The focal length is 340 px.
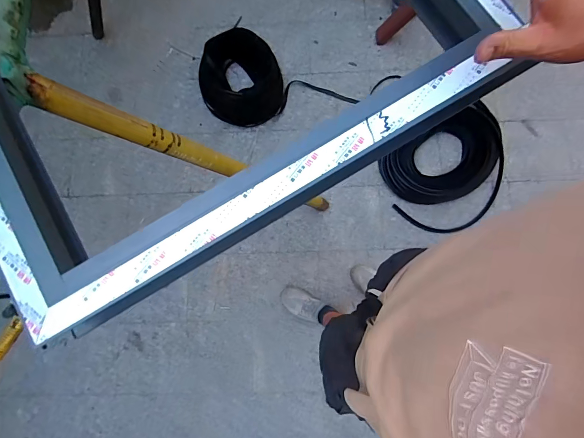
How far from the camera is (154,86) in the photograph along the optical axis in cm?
174.3

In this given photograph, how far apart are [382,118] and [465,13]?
20.2 centimetres

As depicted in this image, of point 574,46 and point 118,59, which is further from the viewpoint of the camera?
point 118,59

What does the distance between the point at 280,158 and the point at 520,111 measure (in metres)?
1.17

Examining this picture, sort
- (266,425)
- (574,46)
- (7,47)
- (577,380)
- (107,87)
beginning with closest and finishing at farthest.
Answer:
(577,380) < (574,46) < (7,47) < (266,425) < (107,87)

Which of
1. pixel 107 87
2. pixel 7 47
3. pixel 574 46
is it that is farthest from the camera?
pixel 107 87

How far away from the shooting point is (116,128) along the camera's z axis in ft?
2.36

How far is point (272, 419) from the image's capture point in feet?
4.68

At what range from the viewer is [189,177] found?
1.66 m

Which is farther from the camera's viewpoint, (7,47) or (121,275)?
(7,47)

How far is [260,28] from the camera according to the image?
1.80 m

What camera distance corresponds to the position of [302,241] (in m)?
1.57

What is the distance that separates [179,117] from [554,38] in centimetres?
161.5

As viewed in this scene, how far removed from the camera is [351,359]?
71.1cm

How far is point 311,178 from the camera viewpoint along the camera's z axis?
0.41 metres

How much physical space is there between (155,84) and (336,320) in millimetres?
1480

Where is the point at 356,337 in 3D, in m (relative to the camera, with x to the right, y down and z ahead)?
(0.133, 0.243, 0.705)

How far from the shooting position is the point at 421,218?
1.57 m

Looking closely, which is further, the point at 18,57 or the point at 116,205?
the point at 116,205

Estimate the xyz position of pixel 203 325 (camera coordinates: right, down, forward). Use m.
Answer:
(-0.387, 0.466, 1.506)

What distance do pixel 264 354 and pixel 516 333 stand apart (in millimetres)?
1388

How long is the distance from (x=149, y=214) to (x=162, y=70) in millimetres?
760

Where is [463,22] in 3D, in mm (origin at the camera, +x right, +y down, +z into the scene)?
(237, -272, 474)
